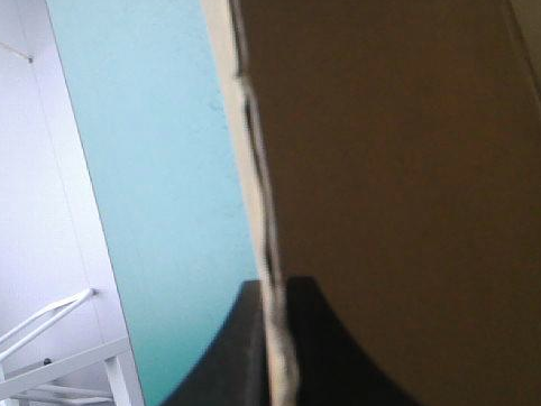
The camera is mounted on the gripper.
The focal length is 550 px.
Which is at less depth: the point at (131, 51) or the point at (6, 241)? Tell me briefly.
Going with the point at (131, 51).
At what distance from the camera does the point at (29, 53) appear in meters? Tell me briefly.
Looks like 2.084 meters.
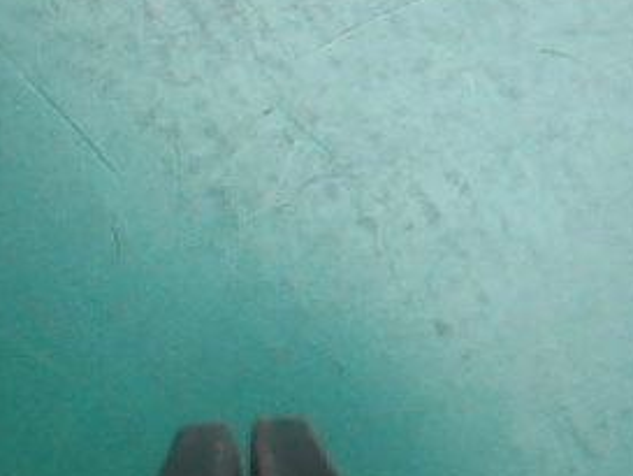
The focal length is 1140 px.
At what distance from the camera does the point at (462, 87) appear in meters? Tell me briefly.
Looks like 0.277 meters.
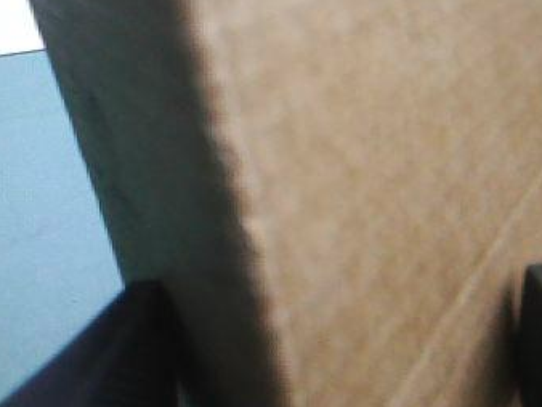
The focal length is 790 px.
At what distance from the camera does the point at (364, 52) appear in meters? Tell me briefly.
Looks like 0.081 meters.
